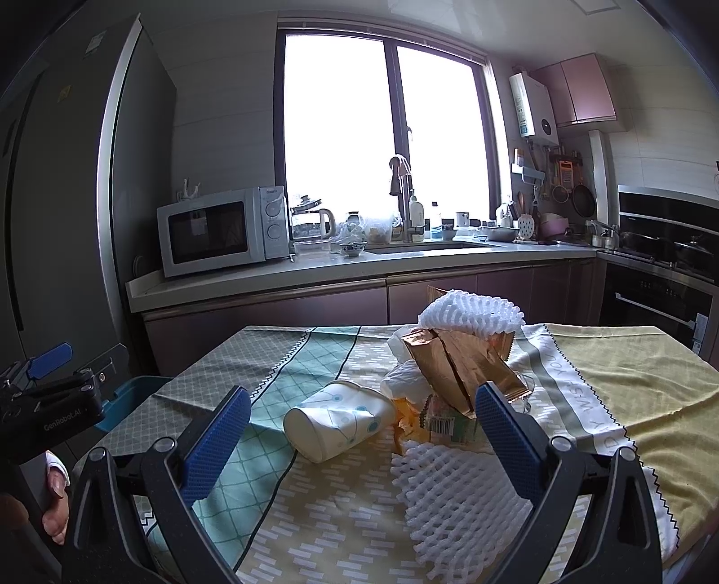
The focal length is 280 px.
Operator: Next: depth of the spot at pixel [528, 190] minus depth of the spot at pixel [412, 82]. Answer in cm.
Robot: 24.6 cm
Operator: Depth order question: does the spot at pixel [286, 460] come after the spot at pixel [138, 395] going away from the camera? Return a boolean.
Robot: False
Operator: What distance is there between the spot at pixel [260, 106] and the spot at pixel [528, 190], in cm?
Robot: 171.2 cm
